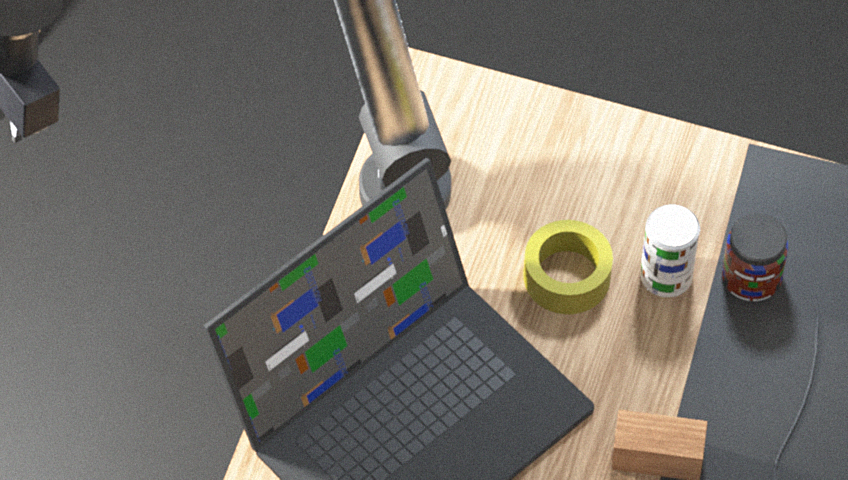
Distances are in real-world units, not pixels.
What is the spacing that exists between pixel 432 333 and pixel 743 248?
0.399 metres

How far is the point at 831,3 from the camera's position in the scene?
193.33 inches

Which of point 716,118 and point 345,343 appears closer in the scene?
point 345,343

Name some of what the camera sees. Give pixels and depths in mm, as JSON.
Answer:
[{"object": "can", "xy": [669, 250], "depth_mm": 3812}, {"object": "block", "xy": [659, 445], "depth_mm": 3735}]

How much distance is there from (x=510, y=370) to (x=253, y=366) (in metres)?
0.335

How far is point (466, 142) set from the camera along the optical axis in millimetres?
4034

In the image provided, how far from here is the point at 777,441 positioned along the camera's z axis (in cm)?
380.3

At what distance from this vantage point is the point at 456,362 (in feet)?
12.617

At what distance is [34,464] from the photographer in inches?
176.13

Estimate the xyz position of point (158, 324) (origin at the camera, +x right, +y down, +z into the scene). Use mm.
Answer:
(-393, 125, 4598)

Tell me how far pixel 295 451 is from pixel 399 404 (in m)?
0.142

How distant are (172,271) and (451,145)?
2.490 feet

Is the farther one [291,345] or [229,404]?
[229,404]

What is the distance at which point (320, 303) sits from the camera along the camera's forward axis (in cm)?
374.4

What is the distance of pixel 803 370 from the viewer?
3.855 m

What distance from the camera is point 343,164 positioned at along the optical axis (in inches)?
186.92

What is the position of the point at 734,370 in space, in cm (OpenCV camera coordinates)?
(38.5, 16.2, 385.5)

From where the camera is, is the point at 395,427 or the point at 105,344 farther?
the point at 105,344
